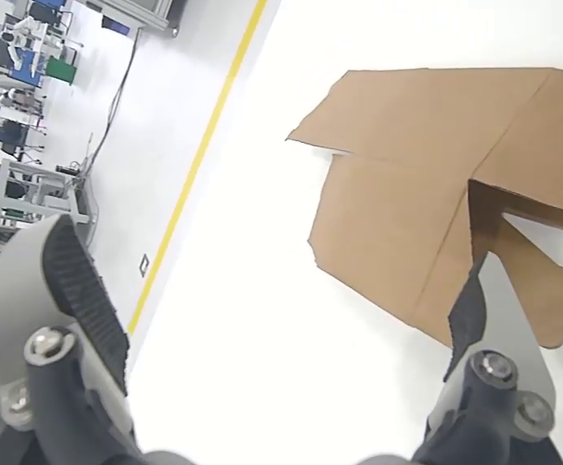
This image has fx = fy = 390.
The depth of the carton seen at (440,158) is 0.21 m.
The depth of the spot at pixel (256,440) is 0.34 m.
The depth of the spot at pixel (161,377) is 0.51 m.
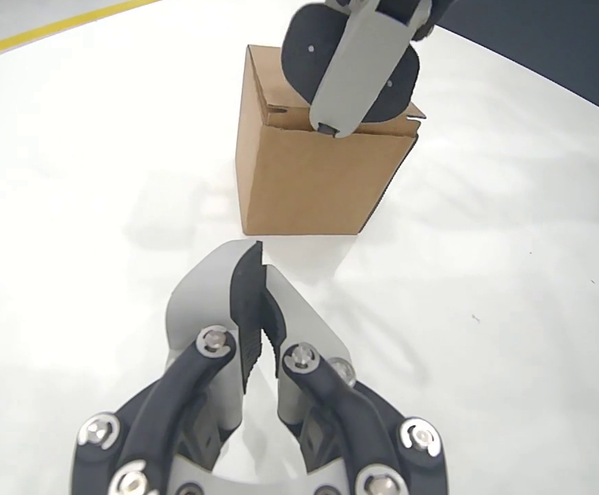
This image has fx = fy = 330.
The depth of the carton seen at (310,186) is 0.20 m.
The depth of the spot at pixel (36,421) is 0.13 m.
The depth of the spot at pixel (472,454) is 0.17 m.
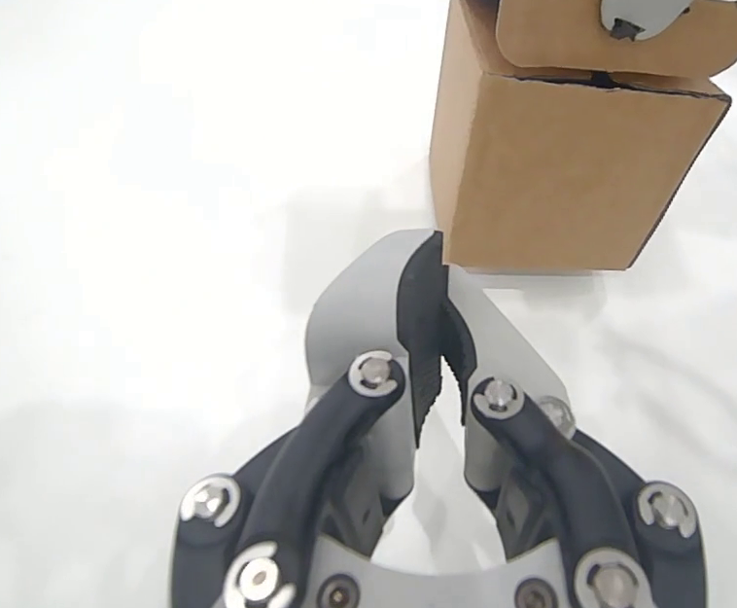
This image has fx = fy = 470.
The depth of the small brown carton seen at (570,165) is 0.15 m.
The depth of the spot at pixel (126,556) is 0.15 m.
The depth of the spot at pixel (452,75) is 0.17 m.
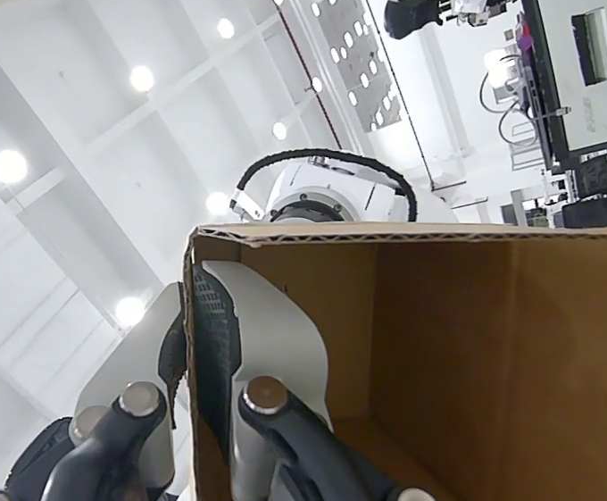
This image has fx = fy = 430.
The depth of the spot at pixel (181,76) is 5.97 m.
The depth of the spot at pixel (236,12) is 6.78 m.
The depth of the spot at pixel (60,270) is 4.34 m.
